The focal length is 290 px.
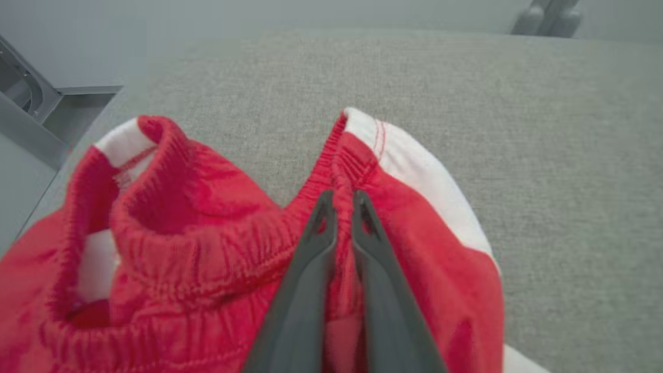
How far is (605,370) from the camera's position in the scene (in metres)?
0.10

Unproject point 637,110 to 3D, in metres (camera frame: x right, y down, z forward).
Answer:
(0.192, -0.048, 0.167)

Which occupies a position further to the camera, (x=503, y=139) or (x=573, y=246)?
(x=503, y=139)

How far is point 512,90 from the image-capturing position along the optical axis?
18.4 cm

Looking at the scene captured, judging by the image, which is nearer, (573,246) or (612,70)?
(573,246)

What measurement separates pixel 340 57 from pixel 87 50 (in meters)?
0.65

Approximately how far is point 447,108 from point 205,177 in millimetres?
149

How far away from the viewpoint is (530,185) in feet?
0.47

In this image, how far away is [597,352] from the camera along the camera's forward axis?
102 mm

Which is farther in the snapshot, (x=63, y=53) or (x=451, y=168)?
(x=63, y=53)

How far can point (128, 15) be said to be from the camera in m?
0.51

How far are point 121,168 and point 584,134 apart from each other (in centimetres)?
25.3

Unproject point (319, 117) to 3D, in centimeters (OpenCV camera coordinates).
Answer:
(-0.7, -4.4, 18.4)

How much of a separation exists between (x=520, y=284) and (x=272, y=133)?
152mm

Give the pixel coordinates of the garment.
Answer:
(459, 287)

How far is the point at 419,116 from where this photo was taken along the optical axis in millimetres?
176

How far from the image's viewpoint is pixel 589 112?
0.551 feet

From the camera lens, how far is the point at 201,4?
483 millimetres
